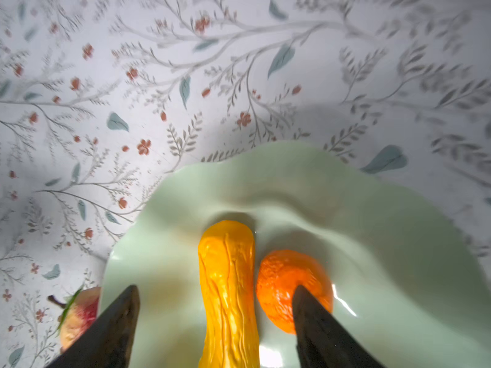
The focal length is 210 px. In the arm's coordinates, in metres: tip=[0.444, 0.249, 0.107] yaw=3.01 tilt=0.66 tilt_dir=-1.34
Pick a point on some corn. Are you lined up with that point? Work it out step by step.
Corn: at (227, 287)
Where the gripper would land, going straight down: (233, 269)
Gap right in the picture ≈ -0.004 m
Gap up in the picture ≈ -0.011 m
Picture right, in the arm's axes = (cos(yaw), sin(yaw)) = (cos(3.01), sin(3.01)) = (-0.991, 0.131)
Picture up, in the arm's axes = (-sin(yaw), cos(yaw)) = (-0.131, -0.991)
Move = gap right × picture right + gap up × picture up = -0.004 × (-0.991, 0.131) + (-0.011) × (-0.131, -0.991) = (0.005, 0.010) m
New position = tip + move = (0.444, 0.249) + (0.005, 0.010) = (0.449, 0.259) m
Length of the move = √(0.005² + 0.010²) = 0.011 m
Lined up (within 0.02 m)? 0.011 < 0.02, so yes
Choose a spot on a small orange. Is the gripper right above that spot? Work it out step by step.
Small orange: at (286, 287)
Where the gripper would land, going straight down: (233, 269)
Gap right in the picture ≈ 0.033 m
Gap up in the picture ≈ -0.009 m
Picture right, in the arm's axes = (cos(yaw), sin(yaw)) = (cos(3.01), sin(3.01)) = (-0.991, 0.131)
Picture up, in the arm's axes = (-sin(yaw), cos(yaw)) = (-0.131, -0.991)
Move = gap right × picture right + gap up × picture up = 0.033 × (-0.991, 0.131) + (-0.009) × (-0.131, -0.991) = (-0.032, 0.013) m
New position = tip + move = (0.444, 0.249) + (-0.032, 0.013) = (0.412, 0.262) m
Length of the move = √((-0.032)² + 0.013²) = 0.035 m
Lined up (within 0.02 m)? 0.035 ≥ 0.02, so no
